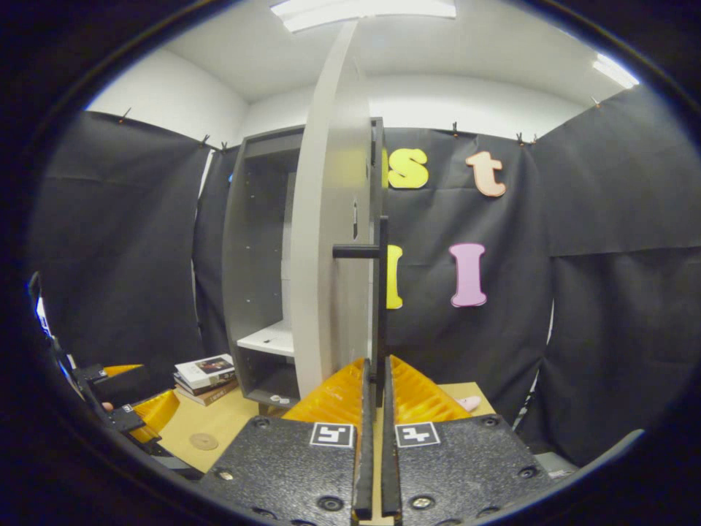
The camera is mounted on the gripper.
what is distance of point (246,213) to the camera
Round it. Write numbers in words.

fifty-four centimetres

Could you estimate how far point (298,318) is from the camera? Round it. Write numbers in words.

eleven centimetres

Estimate the camera's range to point (496,261). Round it. Write numbers in words.

eighty-six centimetres

i need the depth for point (187,227)
Round it. Write numbers in words.

ninety-six centimetres

